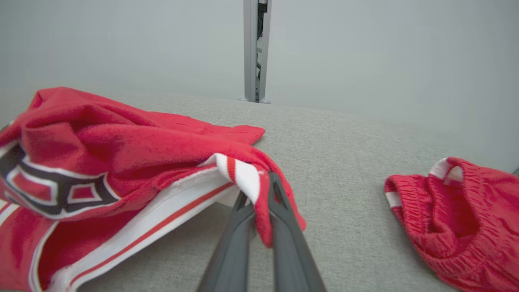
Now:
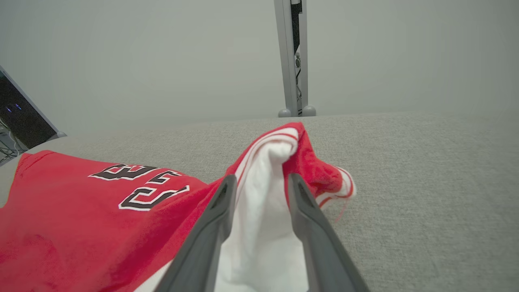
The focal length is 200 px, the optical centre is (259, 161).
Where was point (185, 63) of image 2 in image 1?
[149, 33]
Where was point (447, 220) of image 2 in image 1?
[325, 177]
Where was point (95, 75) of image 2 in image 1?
[48, 25]
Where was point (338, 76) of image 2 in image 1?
[292, 75]
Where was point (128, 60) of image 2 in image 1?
[89, 17]
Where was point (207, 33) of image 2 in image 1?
[176, 8]
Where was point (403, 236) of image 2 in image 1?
[292, 182]
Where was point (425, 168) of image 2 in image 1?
[324, 145]
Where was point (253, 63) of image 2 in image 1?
[218, 47]
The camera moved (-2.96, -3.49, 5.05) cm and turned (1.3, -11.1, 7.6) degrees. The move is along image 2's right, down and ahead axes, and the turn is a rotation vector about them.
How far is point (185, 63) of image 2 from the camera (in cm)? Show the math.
In image 1: (149, 33)
Lens distortion: small
With the camera's turn undone = (149, 33) rotated by (-1.3, 11.1, -7.6) degrees = (182, 62)
Parallax in x = 182 - 185 = -3 px, too small to triangulate
Estimated depth ~ 54.6 cm
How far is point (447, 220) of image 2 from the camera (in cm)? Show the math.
In image 1: (325, 177)
Lens distortion: too large to triangulate
Estimated depth ~ 14.4 cm
